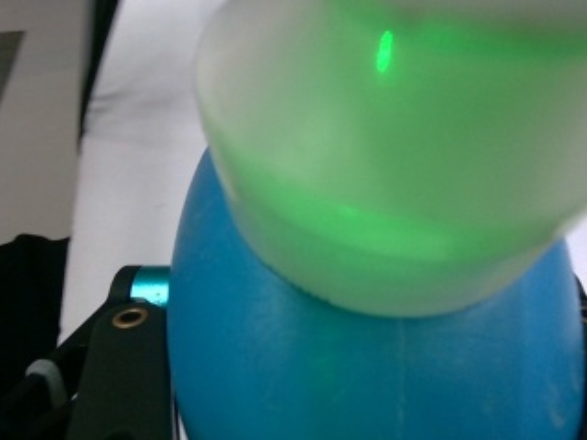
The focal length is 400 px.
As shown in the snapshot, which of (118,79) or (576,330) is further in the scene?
(118,79)

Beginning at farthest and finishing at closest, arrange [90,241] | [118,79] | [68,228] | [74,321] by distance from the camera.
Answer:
[68,228]
[118,79]
[90,241]
[74,321]

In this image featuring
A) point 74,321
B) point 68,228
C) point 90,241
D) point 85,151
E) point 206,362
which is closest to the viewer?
point 206,362

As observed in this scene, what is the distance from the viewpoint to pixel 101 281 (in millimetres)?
252

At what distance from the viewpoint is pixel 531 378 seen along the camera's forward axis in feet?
0.198

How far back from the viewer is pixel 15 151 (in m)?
1.083

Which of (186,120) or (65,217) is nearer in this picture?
(186,120)

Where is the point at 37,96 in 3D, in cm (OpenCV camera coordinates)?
(-77.5, -37.5, 119.2)

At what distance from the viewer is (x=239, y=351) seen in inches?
2.48

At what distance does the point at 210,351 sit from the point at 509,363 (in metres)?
0.047

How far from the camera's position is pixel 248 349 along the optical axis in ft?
0.205

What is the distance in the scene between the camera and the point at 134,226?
0.271 metres

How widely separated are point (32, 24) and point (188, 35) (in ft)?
4.555

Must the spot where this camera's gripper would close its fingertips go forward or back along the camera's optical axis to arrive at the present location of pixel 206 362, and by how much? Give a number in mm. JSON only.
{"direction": "back", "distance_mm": 48}

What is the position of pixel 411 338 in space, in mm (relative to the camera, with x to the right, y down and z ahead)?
(18, 18, 62)

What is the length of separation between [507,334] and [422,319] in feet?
0.045

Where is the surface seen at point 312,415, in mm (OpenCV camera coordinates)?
(3, 28, 56)

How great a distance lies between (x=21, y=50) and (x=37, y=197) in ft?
2.107

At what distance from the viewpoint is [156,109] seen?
0.327 metres

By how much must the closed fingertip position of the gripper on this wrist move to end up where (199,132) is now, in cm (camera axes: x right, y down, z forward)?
(-8.2, -7.5, 20.0)

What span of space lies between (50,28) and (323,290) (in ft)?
5.556

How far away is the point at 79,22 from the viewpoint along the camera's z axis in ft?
4.517

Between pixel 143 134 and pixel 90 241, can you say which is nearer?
pixel 90 241

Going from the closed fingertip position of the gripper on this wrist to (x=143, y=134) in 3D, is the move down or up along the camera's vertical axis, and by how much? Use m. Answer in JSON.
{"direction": "up", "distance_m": 0.074}

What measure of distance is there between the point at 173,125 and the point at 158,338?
0.273m

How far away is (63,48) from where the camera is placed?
1.308 metres

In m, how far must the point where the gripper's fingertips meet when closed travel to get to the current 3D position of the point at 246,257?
0.042
